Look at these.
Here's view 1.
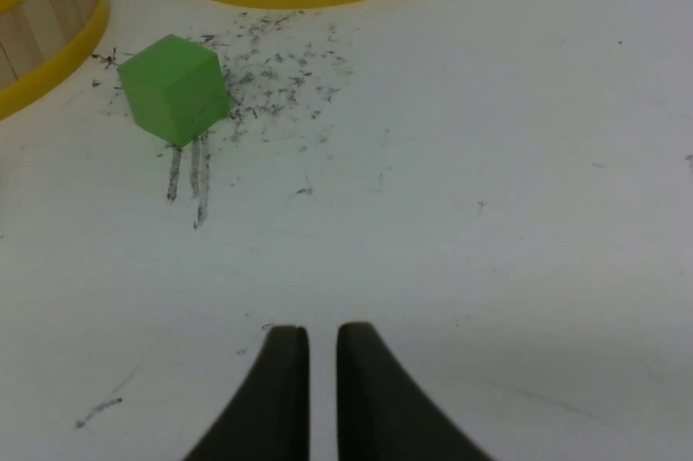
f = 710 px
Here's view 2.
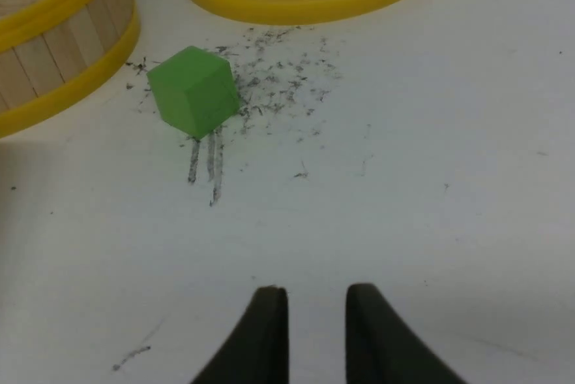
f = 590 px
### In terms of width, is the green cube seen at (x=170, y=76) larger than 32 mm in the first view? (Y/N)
Y.

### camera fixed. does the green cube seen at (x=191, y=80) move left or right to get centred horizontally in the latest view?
Right.

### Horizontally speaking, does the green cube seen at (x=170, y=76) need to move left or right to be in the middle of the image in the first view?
Right.

